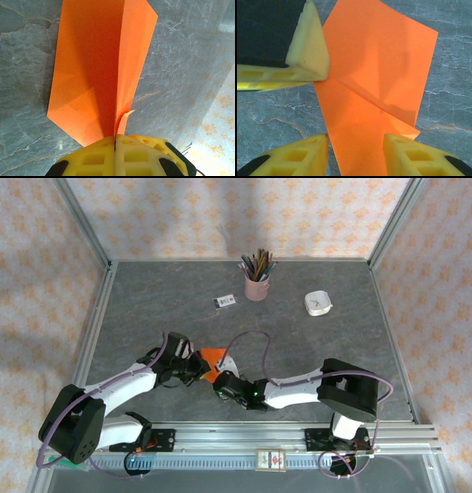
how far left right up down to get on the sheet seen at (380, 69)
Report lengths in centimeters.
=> 2.2 cm right, 2.9 cm up
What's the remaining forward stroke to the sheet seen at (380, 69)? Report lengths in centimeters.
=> around 5.6 cm
